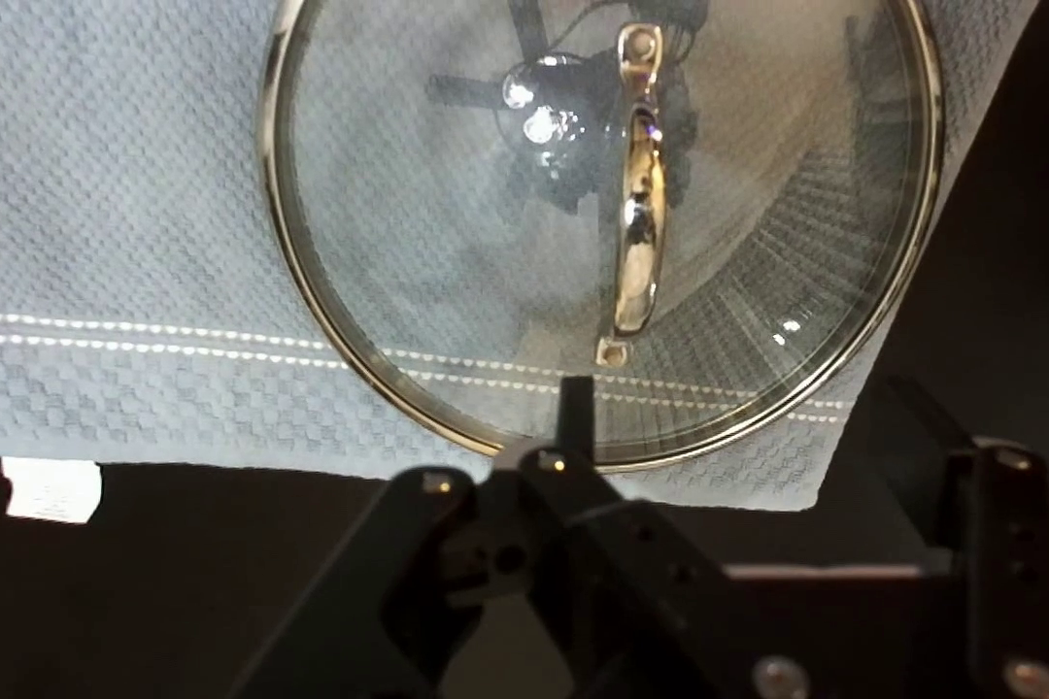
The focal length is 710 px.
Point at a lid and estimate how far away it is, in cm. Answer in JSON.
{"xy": [450, 223], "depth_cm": 27.2}
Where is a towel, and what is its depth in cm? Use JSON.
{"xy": [128, 223], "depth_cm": 25.8}
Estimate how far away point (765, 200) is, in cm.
27.9
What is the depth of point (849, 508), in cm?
36.3
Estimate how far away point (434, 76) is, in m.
0.25
